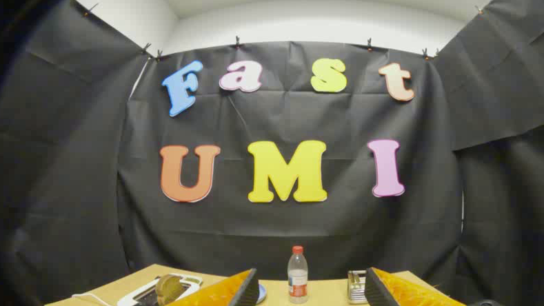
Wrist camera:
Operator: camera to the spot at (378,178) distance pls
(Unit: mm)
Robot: 936
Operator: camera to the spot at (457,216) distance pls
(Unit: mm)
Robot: 770
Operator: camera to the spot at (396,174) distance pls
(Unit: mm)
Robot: 927
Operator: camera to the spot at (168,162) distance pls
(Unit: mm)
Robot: 1028
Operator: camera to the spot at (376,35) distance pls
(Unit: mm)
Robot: 1248
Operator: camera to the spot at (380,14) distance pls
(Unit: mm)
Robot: 1392
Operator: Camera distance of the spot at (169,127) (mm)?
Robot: 1086
